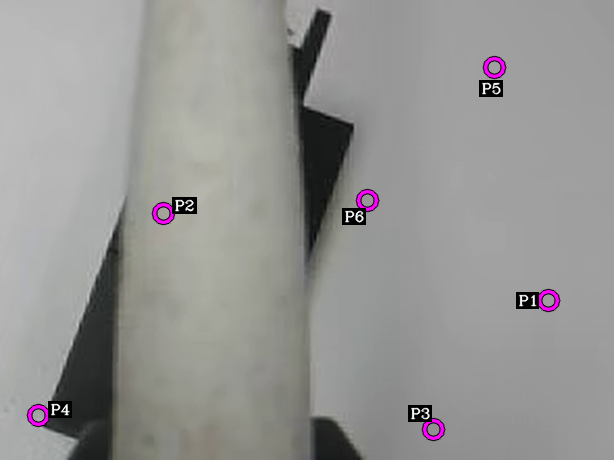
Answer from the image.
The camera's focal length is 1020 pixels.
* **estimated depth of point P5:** 428 mm
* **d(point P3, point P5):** 149 mm
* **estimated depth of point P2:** 91 mm
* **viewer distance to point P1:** 422 mm
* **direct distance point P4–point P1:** 210 mm
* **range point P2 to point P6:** 329 mm
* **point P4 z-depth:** 394 mm
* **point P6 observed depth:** 417 mm
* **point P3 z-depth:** 412 mm
